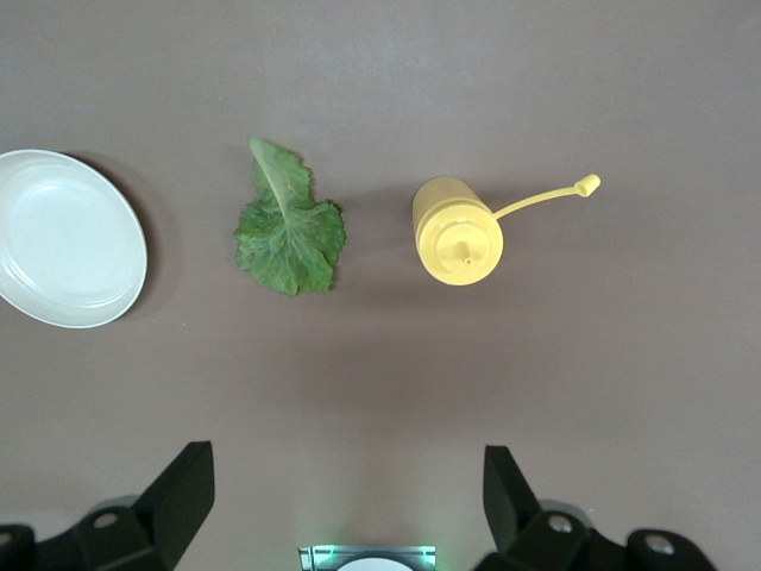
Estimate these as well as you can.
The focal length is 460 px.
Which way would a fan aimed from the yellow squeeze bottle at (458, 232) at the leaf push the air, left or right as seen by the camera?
Left.
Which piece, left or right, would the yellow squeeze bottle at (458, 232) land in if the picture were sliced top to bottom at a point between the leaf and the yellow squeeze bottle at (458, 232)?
Right.
